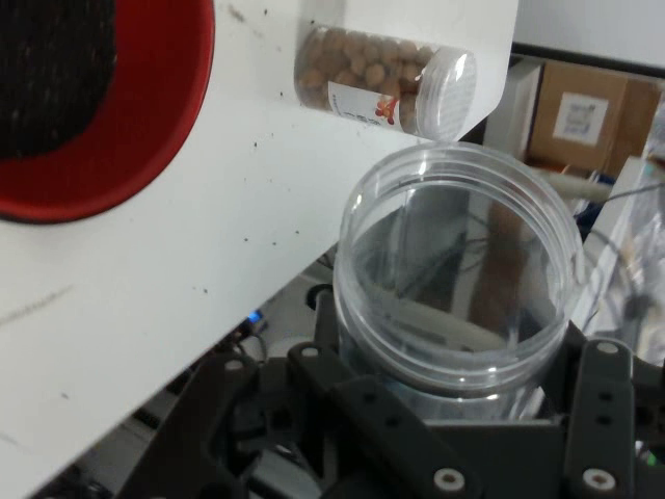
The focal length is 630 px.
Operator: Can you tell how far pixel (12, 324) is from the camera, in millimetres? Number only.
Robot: 334
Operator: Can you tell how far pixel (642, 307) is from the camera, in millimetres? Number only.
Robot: 1822
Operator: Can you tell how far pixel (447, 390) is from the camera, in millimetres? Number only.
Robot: 153
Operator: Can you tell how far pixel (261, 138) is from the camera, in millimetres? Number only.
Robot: 462
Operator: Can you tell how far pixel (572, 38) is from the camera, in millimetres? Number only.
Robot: 1168
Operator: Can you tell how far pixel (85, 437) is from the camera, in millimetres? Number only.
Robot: 404
